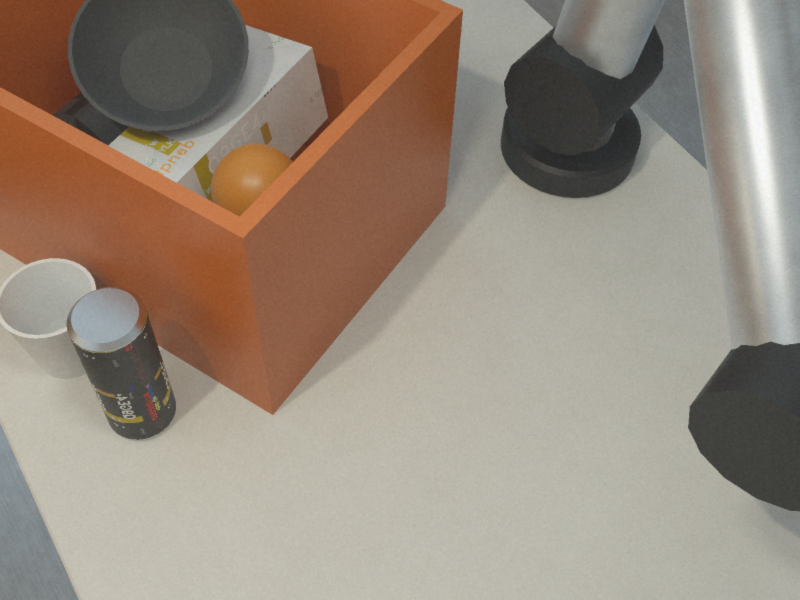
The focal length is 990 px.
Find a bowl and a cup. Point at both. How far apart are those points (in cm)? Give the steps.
Bowl: at (158, 59), depth: about 75.8 cm
Cup: at (45, 311), depth: about 79.3 cm
Gap across the image: about 21.8 cm
Depth gap = 79.3 - 75.8 = 3.5 cm
Distance = sqrt(gap across the image^2 + depth gap^2) = sqrt(21.8^2 + 3.5^2) = 22.1 cm
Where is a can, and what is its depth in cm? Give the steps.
Location: (122, 361)
Edge pixels: (87, 375), (159, 351)
Size in the image = sqrt((159 - 87)^2 + (375 - 351)^2) = 76 px
Physical size: about 5.1 cm
Depth = focal length * physical size / size in the image = 990 * 5.1 / 76 = 66.4 cm
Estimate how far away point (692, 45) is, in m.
0.621
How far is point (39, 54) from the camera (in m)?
0.894
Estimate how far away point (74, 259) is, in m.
0.780
